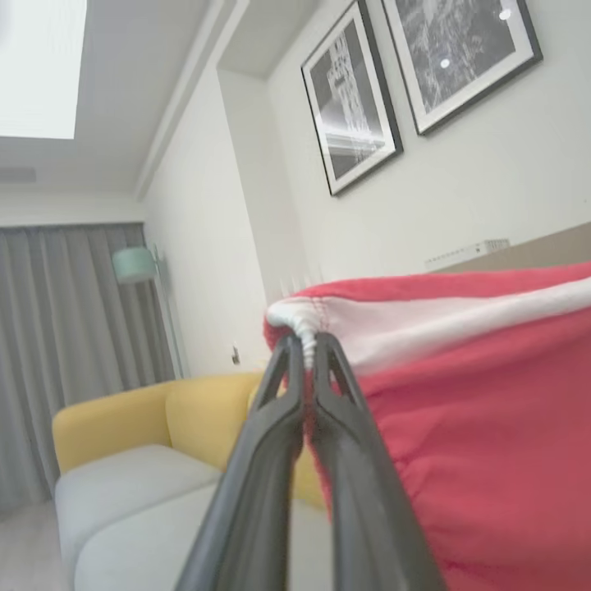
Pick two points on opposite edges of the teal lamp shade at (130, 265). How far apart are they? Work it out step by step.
Actual size ≈ 27.8 cm
Edge pixels: (115, 269), (154, 260)
Size in the image = √((154 - 115)² + (269 - 260)²) = 40 px
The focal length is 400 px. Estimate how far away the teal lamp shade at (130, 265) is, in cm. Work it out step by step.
Distance from the camera = focal length · actual size / size in the image = 400 · 27.8 / 40 = 278.0 cm
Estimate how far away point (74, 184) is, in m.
3.181
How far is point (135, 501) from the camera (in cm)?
135.0
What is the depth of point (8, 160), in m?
2.664
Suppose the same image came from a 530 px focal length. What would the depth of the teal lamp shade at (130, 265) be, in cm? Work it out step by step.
Distance from the camera = focal length · actual size / size in the image = 530 · 27.8 / 40 = 368.4 cm
